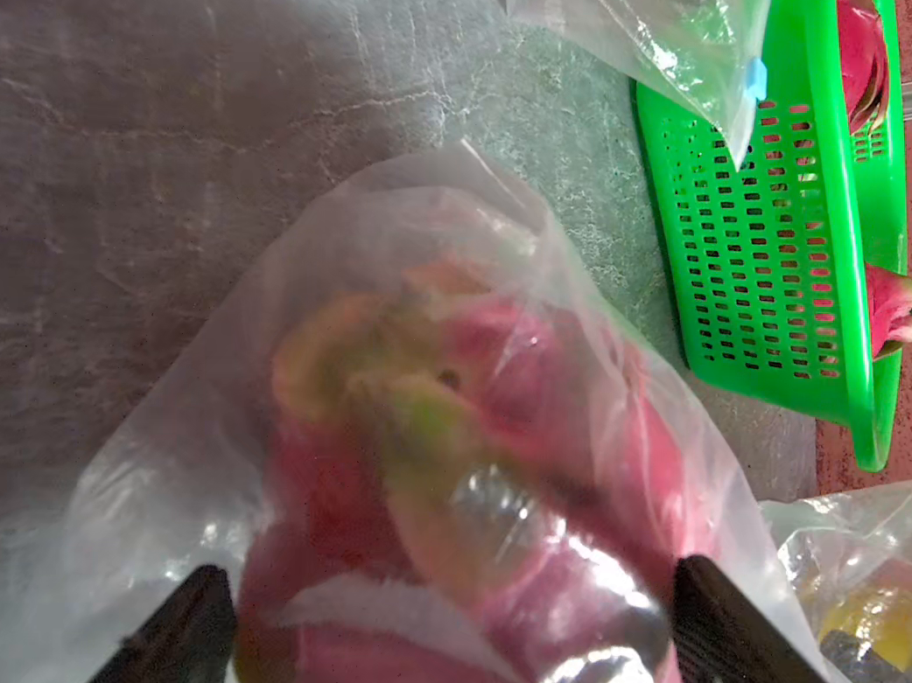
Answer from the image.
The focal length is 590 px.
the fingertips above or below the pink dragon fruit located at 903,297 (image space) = below
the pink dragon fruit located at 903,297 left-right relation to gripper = right
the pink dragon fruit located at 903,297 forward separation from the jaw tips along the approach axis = 215 mm
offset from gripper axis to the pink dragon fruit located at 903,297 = right 247 mm and down 76 mm
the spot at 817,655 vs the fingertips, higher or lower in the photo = lower
